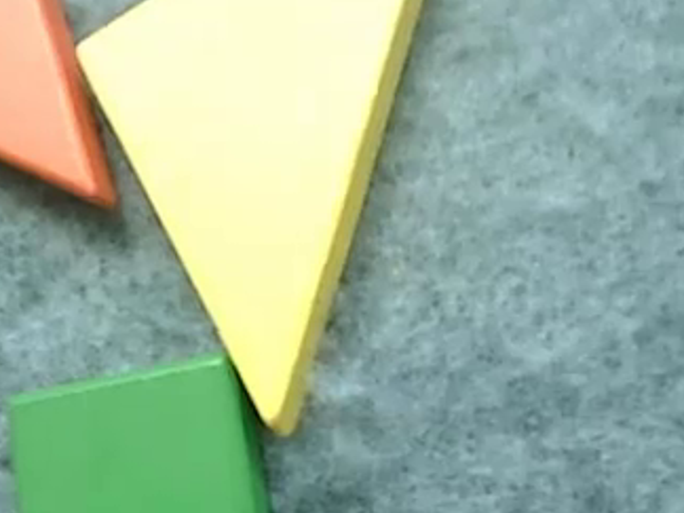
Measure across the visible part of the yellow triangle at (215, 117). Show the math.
Actual size ≈ 4.7 cm
Edges: (89, 79), (372, 164)
Apparent size = sqrt((372 - 89)^2 + (164 - 79)^2) = 295 px
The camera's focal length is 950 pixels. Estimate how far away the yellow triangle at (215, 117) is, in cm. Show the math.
Distance from the camera = focal length * actual size / apparent size = 950 * 4.7 / 295 = 15.1 cm
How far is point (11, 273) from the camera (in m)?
0.15
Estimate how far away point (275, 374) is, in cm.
13.5
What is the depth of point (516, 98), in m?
0.14
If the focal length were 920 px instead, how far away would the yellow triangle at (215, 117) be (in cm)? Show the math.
Distance from the camera = focal length * actual size / apparent size = 920 * 4.7 / 295 = 14.7 cm
